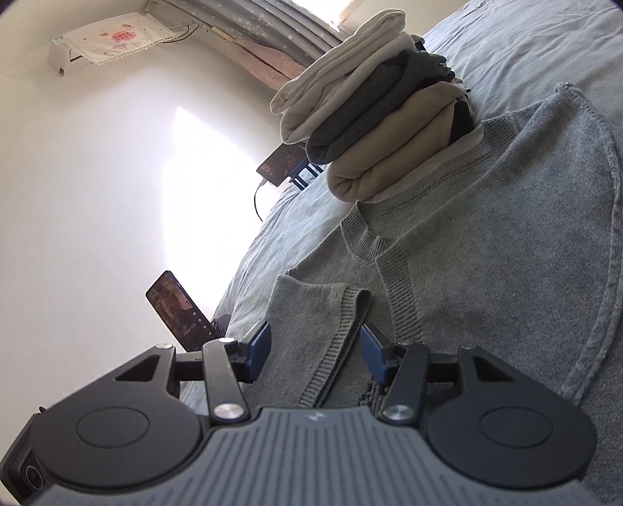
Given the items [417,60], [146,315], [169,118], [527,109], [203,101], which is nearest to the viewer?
[527,109]

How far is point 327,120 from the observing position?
0.28 m

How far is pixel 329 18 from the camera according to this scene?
164.1 cm

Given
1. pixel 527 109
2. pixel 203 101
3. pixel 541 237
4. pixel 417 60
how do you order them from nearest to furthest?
pixel 541 237, pixel 527 109, pixel 417 60, pixel 203 101

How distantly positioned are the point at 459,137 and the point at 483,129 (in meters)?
0.04

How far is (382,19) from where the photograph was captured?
19.4cm

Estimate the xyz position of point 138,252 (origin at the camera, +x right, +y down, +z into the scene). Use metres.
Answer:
(-0.760, -0.026, 1.086)

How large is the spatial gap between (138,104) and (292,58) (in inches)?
47.71

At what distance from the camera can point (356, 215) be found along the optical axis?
0.28 metres

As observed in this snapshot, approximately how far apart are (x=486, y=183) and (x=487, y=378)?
0.14 m

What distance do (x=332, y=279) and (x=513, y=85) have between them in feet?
0.88

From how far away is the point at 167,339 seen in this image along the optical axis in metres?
1.03

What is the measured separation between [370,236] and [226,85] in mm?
2210

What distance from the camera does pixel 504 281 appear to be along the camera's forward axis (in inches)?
4.57

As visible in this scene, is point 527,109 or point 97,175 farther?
point 97,175

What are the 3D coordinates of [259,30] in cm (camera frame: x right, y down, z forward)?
(-43.4, -179.5, 173.1)

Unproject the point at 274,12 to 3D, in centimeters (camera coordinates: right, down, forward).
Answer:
(-30.2, -185.9, 158.7)

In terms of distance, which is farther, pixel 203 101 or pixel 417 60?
pixel 203 101

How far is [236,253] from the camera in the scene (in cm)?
141.4

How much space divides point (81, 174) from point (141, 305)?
2.349ft

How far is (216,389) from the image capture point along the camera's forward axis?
0.06 metres

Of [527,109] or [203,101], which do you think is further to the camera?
[203,101]

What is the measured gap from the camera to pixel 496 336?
104 mm
